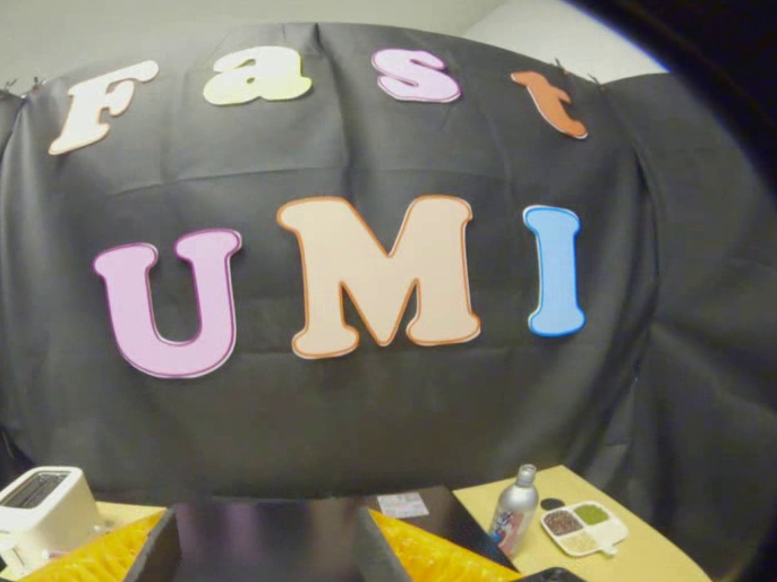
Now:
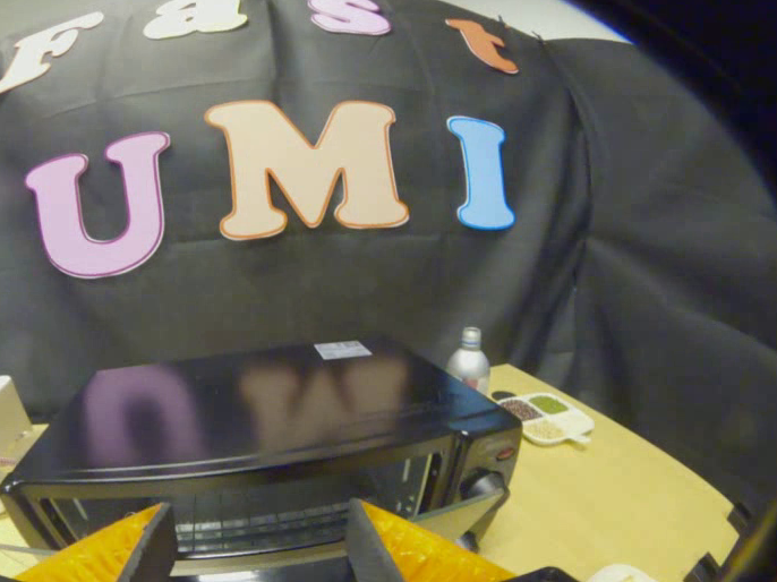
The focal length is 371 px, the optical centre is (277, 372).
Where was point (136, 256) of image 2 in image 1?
[207, 362]
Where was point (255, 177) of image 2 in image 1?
[328, 290]
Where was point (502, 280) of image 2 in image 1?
[567, 387]
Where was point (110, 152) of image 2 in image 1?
[180, 248]
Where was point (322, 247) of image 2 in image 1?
[392, 363]
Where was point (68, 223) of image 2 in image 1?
[139, 319]
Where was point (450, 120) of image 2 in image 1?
[526, 212]
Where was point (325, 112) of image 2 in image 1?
[400, 211]
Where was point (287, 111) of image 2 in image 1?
[360, 209]
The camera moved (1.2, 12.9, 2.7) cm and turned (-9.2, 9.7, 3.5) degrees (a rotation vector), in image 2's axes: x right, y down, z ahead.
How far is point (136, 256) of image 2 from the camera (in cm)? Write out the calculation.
Match in image 1: (207, 362)
Lens distortion: too large to triangulate
Depth by eye ~ 62.9 cm
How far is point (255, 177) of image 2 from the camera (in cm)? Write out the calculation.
Match in image 1: (328, 290)
Lens distortion: too large to triangulate
Depth by eye ~ 58.2 cm
